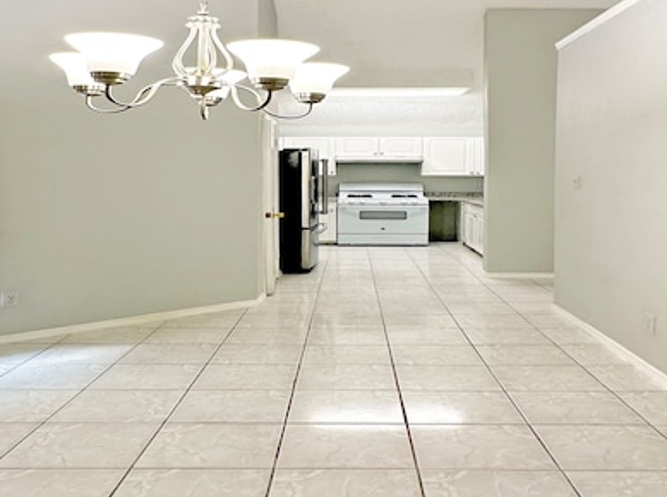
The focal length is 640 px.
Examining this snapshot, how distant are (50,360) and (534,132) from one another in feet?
16.0

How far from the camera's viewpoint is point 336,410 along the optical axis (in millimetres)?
2945

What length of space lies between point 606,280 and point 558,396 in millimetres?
1202

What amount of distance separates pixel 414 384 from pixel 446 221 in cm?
753

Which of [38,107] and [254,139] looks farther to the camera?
[254,139]

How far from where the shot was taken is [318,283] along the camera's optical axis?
6.45m

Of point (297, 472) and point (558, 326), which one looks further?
point (558, 326)

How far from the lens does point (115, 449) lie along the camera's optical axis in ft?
8.32

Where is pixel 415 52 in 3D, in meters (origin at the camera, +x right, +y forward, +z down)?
(0.94, 7.14, -2.24)

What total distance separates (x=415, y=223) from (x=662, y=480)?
25.2ft

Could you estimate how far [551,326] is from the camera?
453 cm

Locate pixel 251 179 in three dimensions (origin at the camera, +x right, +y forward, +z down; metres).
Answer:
(-0.64, 4.97, -0.55)

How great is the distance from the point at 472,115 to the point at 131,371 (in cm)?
704

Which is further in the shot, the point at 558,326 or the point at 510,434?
the point at 558,326

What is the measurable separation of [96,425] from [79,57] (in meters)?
1.54

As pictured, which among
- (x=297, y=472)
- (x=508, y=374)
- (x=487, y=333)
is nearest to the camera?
(x=297, y=472)

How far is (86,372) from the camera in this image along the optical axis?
3.51 meters

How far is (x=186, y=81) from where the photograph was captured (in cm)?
228

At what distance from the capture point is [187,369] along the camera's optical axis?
141 inches

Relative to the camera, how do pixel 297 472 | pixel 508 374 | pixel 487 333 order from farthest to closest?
1. pixel 487 333
2. pixel 508 374
3. pixel 297 472

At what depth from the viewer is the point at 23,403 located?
3.05m

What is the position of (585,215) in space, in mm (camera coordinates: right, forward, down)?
(1712, 4315, -231)

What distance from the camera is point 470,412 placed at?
9.56 feet
